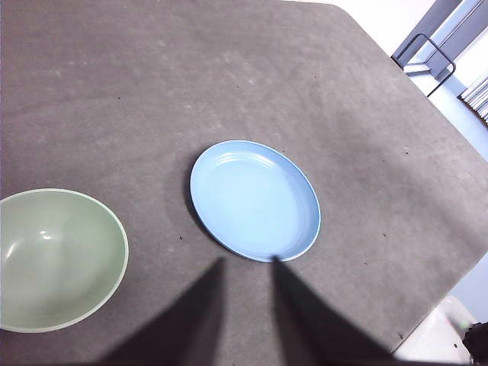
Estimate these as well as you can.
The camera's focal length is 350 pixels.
Do you know how wide the plate is? -> The plate: about 20.0 centimetres.
Depth check: which is nearer the camera, the bowl or the plate? -> That would be the bowl.
Estimate the distance that separates the plate located at (254, 199) and the bowl located at (55, 258). -> That's roughly 25.9 centimetres.
